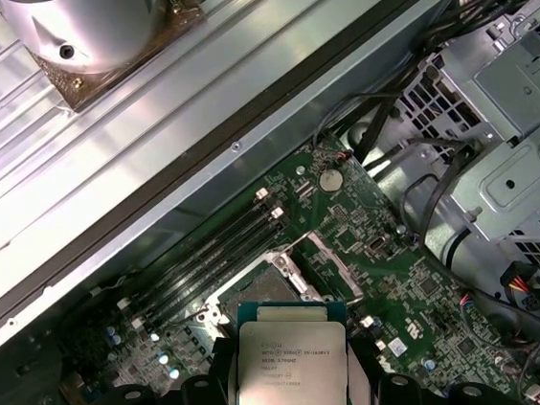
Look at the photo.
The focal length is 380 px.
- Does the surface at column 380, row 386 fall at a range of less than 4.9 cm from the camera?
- No
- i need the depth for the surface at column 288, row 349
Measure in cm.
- Roughly 14.6 cm
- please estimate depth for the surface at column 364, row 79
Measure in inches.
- Roughly 11.1 in
